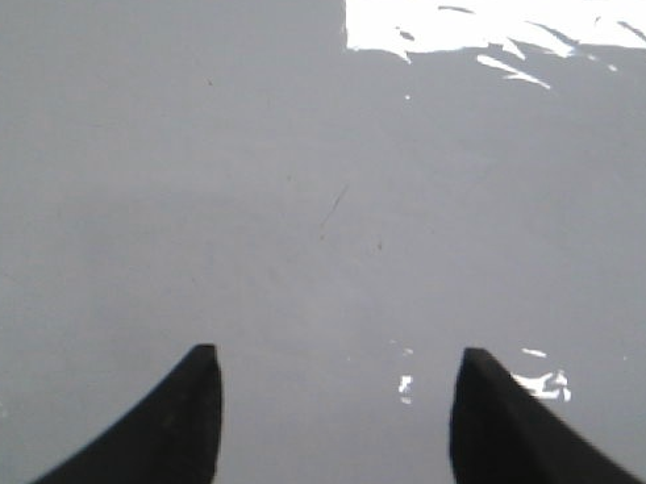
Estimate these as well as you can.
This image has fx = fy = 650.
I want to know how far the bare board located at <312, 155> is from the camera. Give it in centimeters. 21.3
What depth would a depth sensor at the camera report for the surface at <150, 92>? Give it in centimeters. 21.5
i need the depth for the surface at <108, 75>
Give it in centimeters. 21.5
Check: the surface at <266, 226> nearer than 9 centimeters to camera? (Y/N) N
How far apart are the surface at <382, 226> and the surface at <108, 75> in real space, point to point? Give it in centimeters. 10.3
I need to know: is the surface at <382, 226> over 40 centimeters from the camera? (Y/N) N
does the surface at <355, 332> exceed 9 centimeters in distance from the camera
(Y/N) Y
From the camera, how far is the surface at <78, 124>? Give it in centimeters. 21.4
